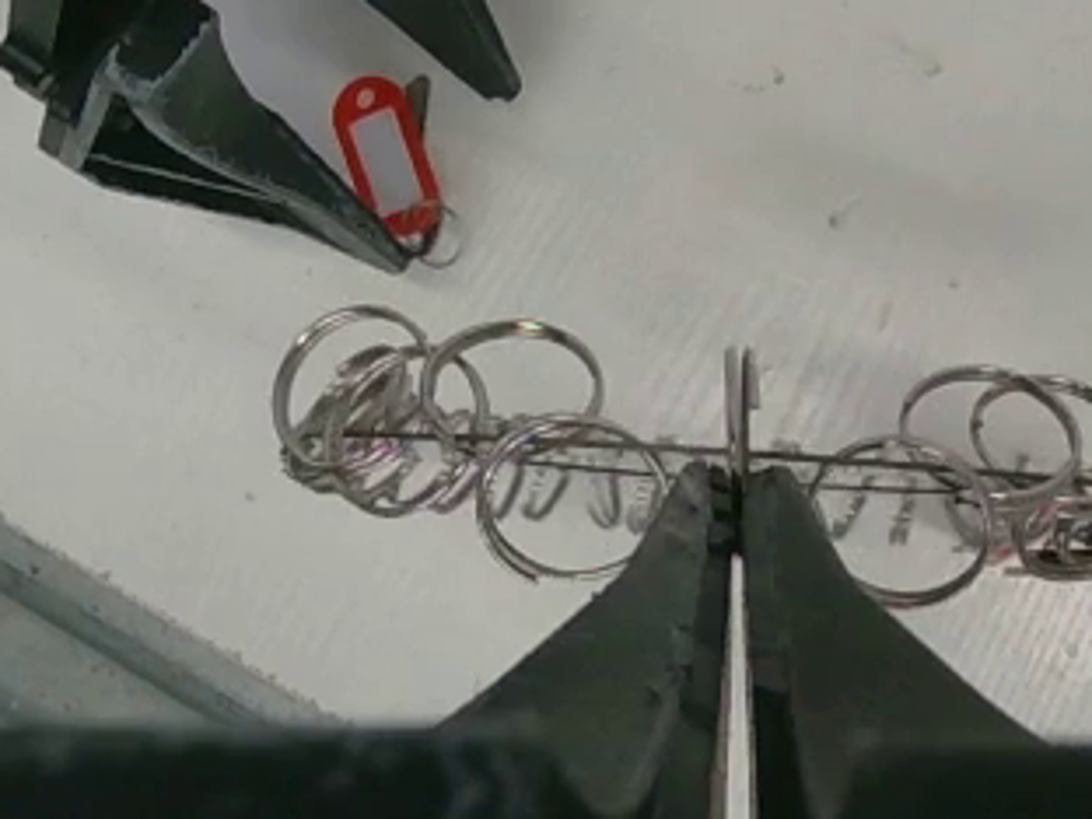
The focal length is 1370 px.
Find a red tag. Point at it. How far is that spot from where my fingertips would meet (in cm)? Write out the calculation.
Where the fingertips would meet: pixel (740, 493), depth ≈ 14.9 cm
Red tag: pixel (379, 131), depth ≈ 38.6 cm
Forward = object depth − fingertip depth = 38.6 − 14.9 = 23.7 cm
Right of the fingertips ≈ -10.5 cm
Down from the fingertips ≈ -7.4 cm
Total distance = √(forward² + right² + down²) = √(23.7² + (-10.5)² + (-7.4)²) = 27.0 cm
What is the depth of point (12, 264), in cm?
39.5
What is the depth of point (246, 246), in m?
0.389
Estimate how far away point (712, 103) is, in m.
0.380
